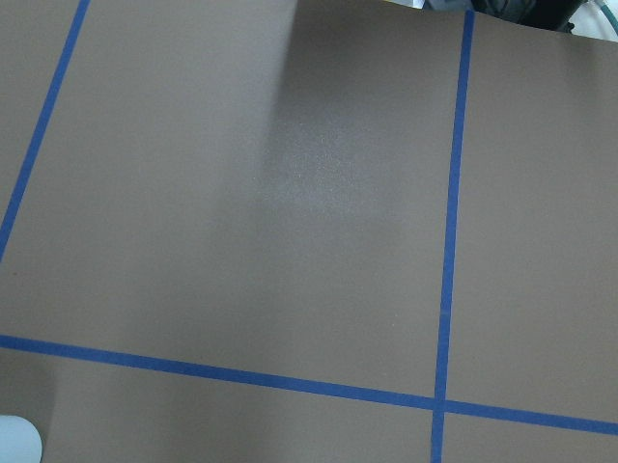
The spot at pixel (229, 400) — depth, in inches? 14.8 inches
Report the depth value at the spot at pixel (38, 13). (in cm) 45.6 centimeters
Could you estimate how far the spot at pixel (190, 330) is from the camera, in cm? 38.8 centimeters
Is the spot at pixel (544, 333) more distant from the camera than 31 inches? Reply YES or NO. NO
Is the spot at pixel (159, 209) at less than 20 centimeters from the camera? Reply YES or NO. NO
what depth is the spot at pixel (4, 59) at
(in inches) 17.4 inches
